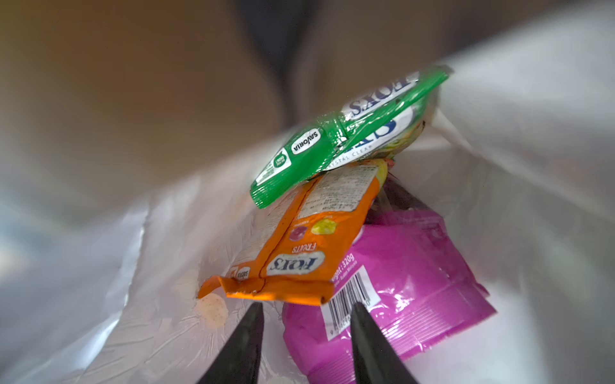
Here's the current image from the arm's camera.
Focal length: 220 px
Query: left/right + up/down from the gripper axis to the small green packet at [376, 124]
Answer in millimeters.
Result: 47 mm to the right, 59 mm up.
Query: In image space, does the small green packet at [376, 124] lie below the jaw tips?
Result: No.
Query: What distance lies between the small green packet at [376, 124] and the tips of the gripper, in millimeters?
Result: 117 mm.
